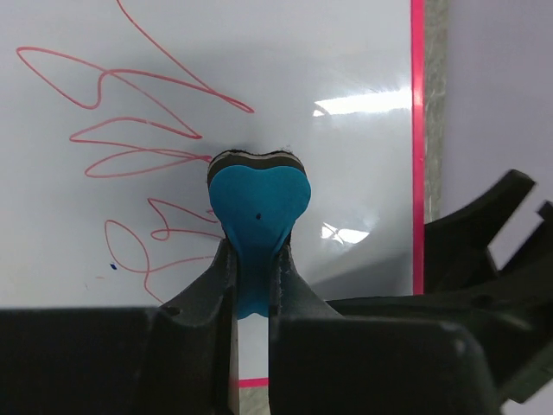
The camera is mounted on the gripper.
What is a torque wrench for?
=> A torque wrench tightens bolts or nuts to a set torque.
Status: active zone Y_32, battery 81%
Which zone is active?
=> The active zone is Y_32.
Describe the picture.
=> A black gripper holds a blue bone-shaped eraser over a pink-edged whiteboard with red scribbles on it.
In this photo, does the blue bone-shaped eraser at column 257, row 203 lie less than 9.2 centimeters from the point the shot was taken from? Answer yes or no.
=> no
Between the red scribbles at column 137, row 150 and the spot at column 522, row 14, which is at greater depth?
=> spot at column 522, row 14
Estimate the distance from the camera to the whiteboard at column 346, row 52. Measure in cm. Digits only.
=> 15.8
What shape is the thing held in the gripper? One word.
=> Bone
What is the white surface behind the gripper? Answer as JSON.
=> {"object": "whiteboard"}
